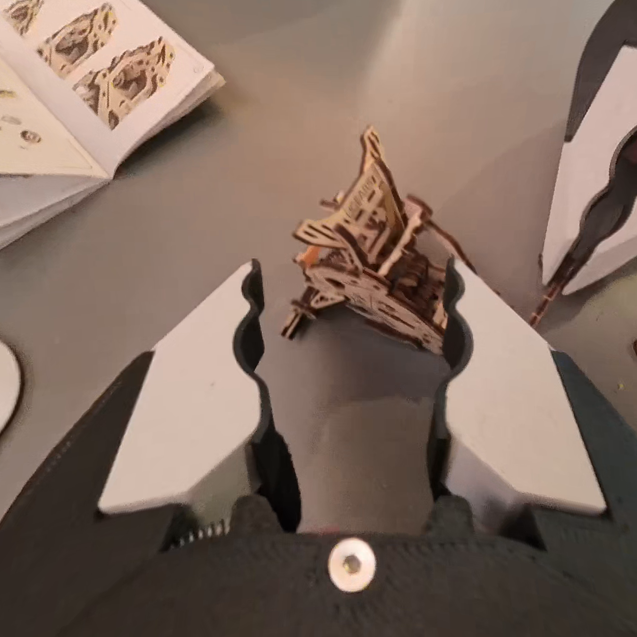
Check which of point (377, 397) and point (15, 193) is farther from the camera.
Point (15, 193).
In this picture, how far from the camera is point (297, 332)?
7.7 inches.
Estimate the distance from the camera to point (200, 318).
4.1 inches.
Could you tell me how far apart point (630, 410) and point (263, 147) really are?
9.7 inches.
How far does point (270, 179) lie from the point of view of this shot?
8.8 inches.
